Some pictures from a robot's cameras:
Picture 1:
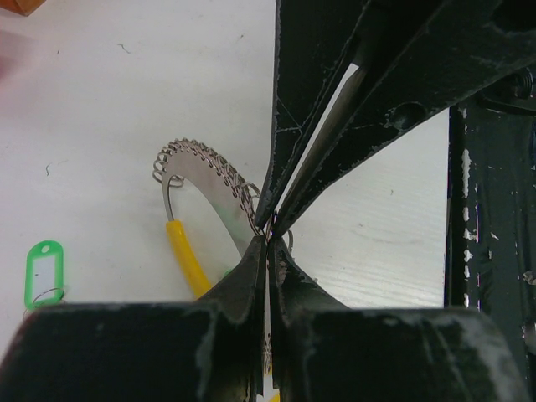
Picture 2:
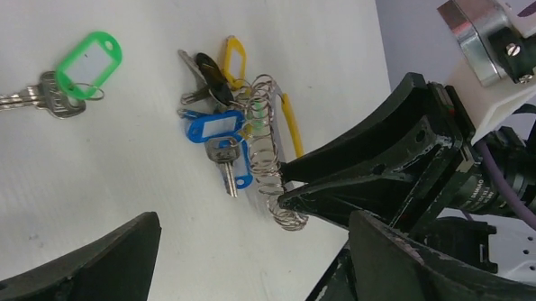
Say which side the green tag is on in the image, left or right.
Left.
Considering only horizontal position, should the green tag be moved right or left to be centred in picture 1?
Right.
